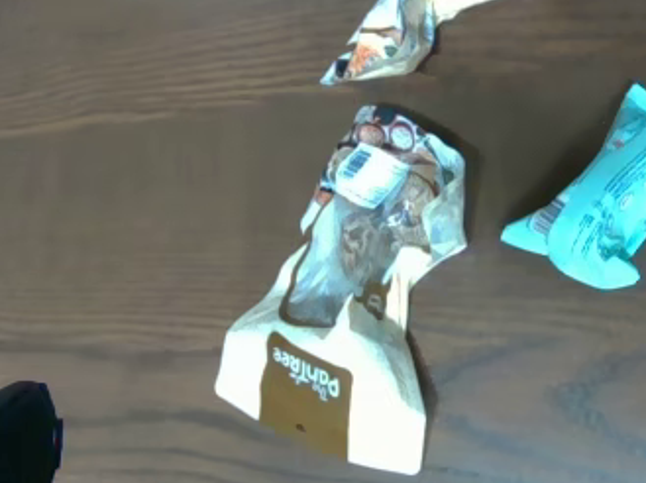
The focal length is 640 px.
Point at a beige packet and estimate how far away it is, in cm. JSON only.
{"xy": [317, 370], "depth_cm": 37.8}
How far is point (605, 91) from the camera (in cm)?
41.5
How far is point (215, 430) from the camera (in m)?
0.43
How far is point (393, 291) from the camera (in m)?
0.40
